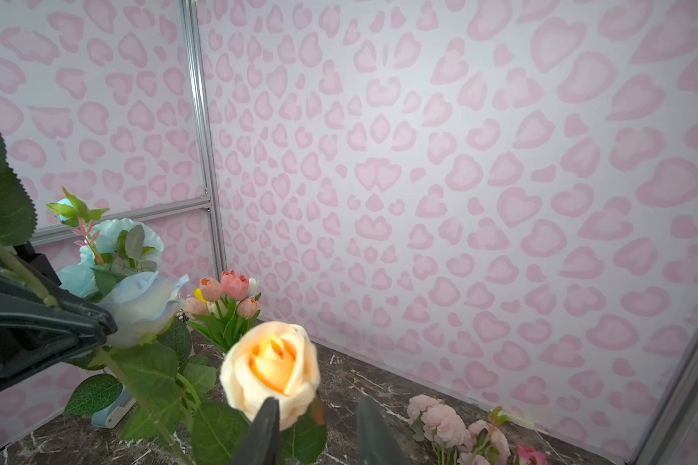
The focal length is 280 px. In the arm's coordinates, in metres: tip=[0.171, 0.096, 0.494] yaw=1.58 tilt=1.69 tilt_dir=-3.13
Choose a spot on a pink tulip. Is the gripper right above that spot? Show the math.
Pink tulip: pixel (234, 282)
Where the gripper would land: (318, 410)
Gap right in the image: about -0.152 m
Gap up in the image: about 0.371 m
Image right, in the arm's axes = (cos(yaw), sin(yaw)) = (cos(1.58), sin(1.58)) = (-0.009, 1.000)
Image up, in the arm's axes = (-sin(yaw), cos(yaw)) = (-1.000, -0.009)
Move = gap right * image right + gap up * image up = -0.152 * (-0.009, 1.000) + 0.371 * (-1.000, -0.009) = (-0.370, -0.155) m
Goal = tip + move = (0.171, 0.096) + (-0.370, -0.155) = (-0.199, -0.059) m
Distance to move = sqrt((-0.370)^2 + (-0.155)^2) = 0.401 m
Lined up (within 0.02 m)? 0.401 >= 0.02, so no
